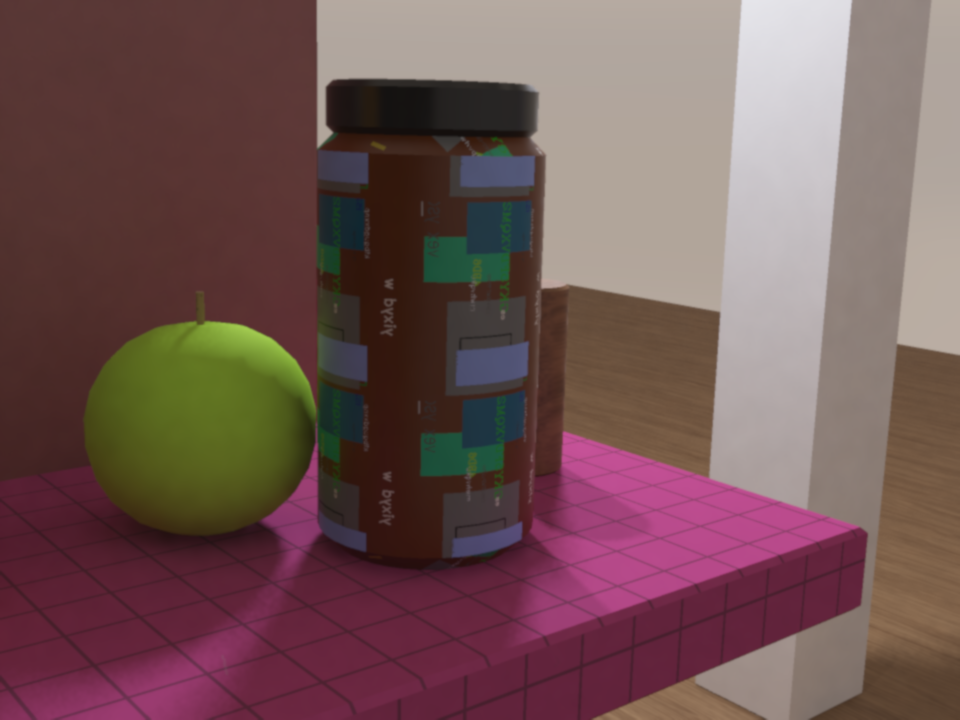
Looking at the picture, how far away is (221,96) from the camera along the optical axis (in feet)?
1.465

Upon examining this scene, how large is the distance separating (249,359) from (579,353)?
4443 mm

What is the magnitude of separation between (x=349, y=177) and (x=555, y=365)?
0.446 ft

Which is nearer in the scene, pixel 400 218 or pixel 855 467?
pixel 400 218

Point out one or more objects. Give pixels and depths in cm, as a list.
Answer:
- jar (428, 319): 32.2 cm

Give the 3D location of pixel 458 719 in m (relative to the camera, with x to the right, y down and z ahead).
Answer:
(-0.005, 0.088, 0.284)

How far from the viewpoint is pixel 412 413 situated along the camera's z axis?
32.7 centimetres

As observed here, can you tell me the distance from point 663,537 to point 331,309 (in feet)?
0.432

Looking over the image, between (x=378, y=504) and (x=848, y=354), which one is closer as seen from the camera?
(x=378, y=504)

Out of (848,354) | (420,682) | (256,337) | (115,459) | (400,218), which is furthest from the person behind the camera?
(848,354)

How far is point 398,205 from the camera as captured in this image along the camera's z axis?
31.6 centimetres

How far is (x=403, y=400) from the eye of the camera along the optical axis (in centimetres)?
32.7

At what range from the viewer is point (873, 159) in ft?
5.565

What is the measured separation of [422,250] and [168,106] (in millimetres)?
166

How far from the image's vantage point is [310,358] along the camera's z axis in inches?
19.49

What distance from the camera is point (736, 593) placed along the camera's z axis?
34.8 cm

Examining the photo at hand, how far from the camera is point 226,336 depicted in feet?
1.157

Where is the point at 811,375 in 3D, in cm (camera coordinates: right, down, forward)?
(49.1, 2.3, 171.4)
